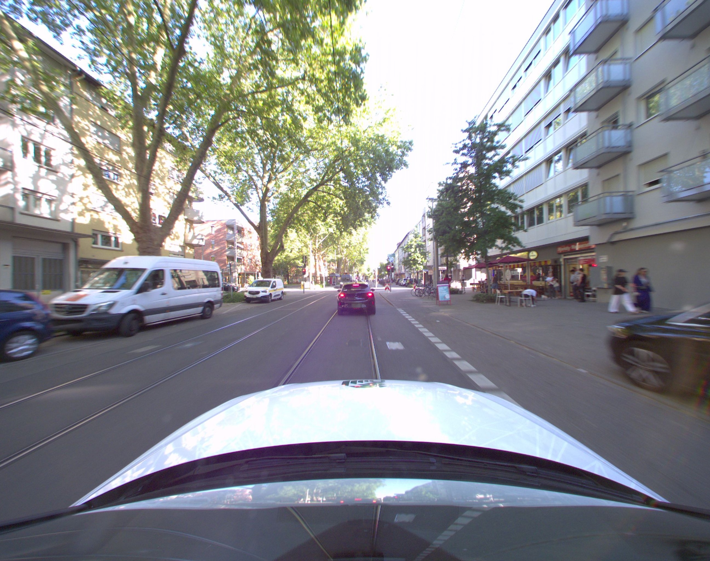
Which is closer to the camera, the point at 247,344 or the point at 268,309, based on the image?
the point at 247,344

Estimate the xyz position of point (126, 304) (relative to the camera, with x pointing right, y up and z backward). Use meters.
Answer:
(-7.02, -0.75, -7.99)

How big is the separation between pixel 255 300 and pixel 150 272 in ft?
33.8

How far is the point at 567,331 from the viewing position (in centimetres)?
707

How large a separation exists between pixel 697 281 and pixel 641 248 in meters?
2.35

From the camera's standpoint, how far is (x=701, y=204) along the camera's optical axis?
351 inches

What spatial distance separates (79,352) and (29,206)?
59.6 feet

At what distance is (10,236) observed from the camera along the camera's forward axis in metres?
15.2

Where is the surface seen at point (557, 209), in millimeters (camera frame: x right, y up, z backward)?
(12098, 4190, -16235)

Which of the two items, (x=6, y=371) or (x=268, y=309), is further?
(x=268, y=309)

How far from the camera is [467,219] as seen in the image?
15.1 m

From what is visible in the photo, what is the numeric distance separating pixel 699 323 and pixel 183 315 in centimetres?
1303

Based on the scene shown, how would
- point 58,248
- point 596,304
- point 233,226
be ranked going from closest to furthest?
1. point 596,304
2. point 58,248
3. point 233,226

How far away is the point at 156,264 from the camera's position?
30.2ft

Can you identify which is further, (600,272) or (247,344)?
(600,272)

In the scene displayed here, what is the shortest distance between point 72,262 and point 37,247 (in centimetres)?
190

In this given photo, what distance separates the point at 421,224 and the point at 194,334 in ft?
191

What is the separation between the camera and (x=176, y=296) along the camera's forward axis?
9.99 metres

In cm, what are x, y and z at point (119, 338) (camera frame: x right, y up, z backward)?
(-706, -174, -780)

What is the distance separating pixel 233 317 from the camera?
38.5 ft

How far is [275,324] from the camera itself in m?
9.52

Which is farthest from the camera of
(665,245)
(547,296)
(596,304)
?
(547,296)

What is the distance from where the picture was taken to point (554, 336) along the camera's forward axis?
668cm
